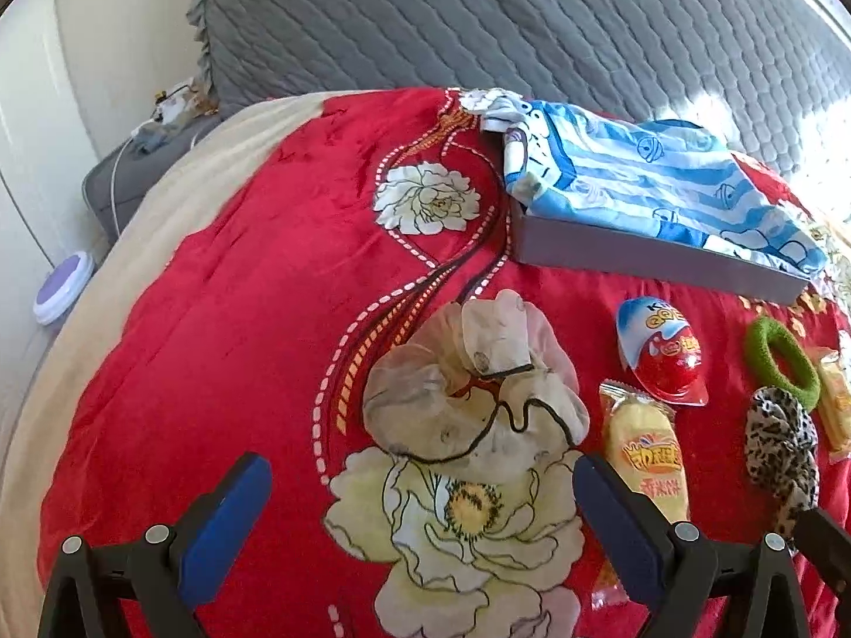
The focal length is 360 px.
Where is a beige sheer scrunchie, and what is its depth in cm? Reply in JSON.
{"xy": [477, 436], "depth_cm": 13.4}
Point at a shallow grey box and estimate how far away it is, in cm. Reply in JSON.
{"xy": [539, 240], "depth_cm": 22.3}
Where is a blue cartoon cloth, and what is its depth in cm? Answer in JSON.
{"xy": [666, 179], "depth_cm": 31.6}
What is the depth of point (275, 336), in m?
0.192
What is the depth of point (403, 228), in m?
0.254
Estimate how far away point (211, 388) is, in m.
0.171
